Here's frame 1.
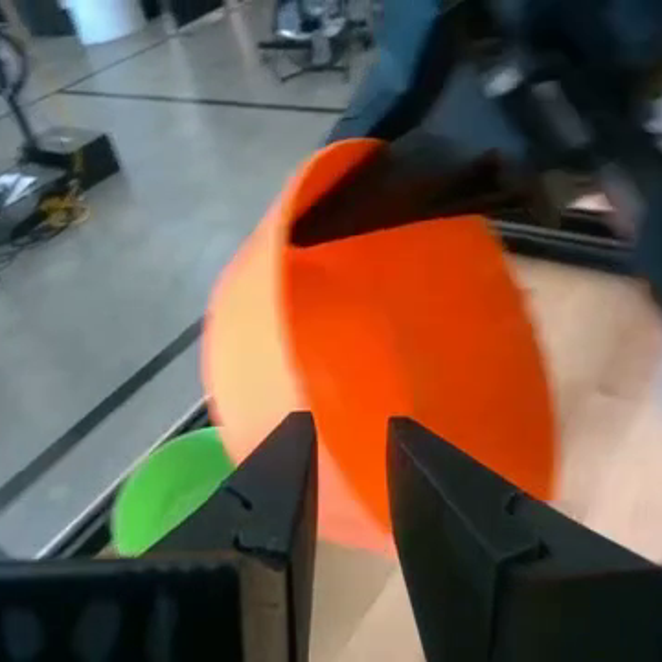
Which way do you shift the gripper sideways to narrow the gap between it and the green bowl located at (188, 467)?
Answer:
left
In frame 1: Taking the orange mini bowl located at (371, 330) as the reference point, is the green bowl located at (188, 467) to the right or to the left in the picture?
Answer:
left
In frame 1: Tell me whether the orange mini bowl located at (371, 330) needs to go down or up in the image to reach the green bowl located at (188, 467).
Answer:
down
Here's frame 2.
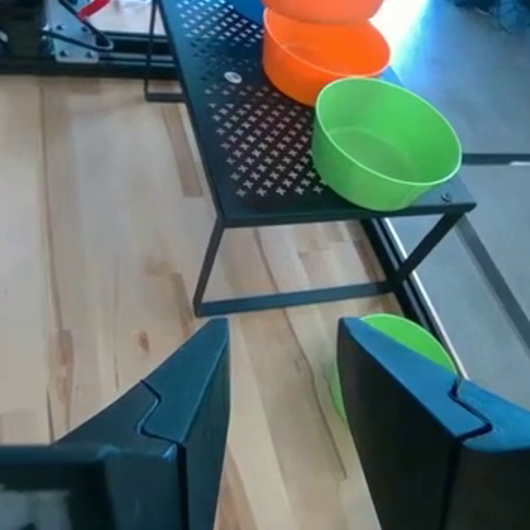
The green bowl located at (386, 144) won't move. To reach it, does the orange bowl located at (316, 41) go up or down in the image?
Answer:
down
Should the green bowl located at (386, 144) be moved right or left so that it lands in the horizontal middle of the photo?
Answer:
left
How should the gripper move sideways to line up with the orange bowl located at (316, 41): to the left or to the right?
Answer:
right
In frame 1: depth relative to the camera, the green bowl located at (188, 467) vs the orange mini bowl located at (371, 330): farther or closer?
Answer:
farther
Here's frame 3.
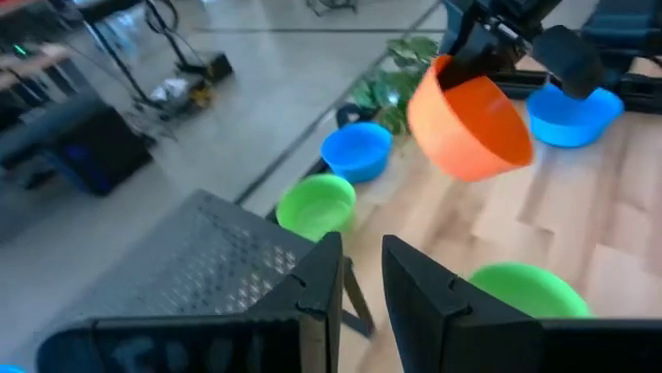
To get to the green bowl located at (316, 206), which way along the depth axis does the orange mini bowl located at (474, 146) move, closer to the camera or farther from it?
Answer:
farther
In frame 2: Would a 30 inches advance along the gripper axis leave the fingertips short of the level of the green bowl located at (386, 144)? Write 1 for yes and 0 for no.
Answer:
0
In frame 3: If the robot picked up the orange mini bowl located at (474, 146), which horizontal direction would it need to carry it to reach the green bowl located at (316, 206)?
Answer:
left
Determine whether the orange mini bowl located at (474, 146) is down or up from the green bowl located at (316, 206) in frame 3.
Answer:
up
